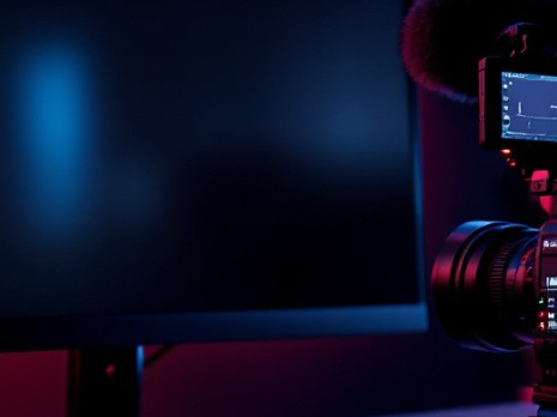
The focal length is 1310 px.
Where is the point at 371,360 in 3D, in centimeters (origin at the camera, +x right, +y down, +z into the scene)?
(14, 23, 201)

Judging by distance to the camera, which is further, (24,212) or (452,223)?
(452,223)

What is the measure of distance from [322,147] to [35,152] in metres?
0.32

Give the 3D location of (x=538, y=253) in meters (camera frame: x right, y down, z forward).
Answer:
(0.20, 0.03, 1.00)

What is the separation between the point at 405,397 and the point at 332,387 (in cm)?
16

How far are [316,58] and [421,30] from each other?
21cm

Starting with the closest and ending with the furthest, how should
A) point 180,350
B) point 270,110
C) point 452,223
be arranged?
point 270,110 < point 180,350 < point 452,223

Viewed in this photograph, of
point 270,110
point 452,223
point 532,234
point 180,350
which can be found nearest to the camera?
point 532,234

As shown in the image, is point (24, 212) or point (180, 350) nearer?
point (24, 212)

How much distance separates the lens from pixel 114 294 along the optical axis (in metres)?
1.21

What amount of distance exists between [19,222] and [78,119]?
11 centimetres

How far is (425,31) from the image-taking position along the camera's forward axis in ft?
3.81

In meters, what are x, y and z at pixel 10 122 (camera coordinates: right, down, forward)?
(-0.24, -0.08, 1.15)

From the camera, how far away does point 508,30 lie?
1051 millimetres

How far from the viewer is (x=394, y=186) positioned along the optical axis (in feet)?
4.62

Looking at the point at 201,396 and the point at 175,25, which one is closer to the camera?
the point at 175,25

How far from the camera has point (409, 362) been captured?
207cm

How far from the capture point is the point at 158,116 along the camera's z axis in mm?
1244

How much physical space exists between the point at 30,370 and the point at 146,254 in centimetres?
47

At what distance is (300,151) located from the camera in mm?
1337

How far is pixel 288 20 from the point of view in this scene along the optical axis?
1337 millimetres

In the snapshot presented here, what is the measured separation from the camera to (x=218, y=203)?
1.28 meters

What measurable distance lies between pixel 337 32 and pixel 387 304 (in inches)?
11.5
